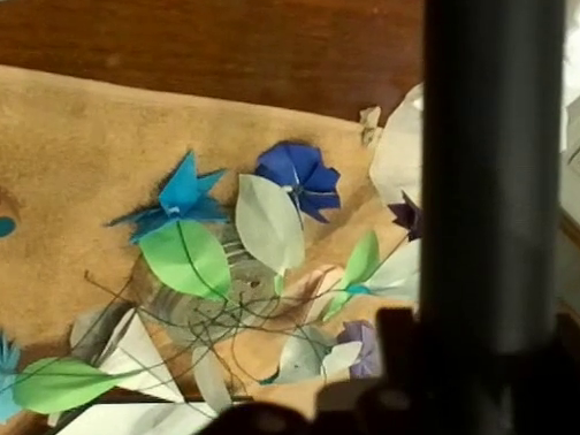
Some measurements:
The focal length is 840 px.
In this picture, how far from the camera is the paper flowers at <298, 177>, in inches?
Around 21.6 inches
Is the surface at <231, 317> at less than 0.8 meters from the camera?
Yes
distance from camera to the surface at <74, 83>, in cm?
Around 43.5 centimeters
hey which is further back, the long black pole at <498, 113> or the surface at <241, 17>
The surface at <241, 17>
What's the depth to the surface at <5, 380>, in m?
Around 0.521 meters
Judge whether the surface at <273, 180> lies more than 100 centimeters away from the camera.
No
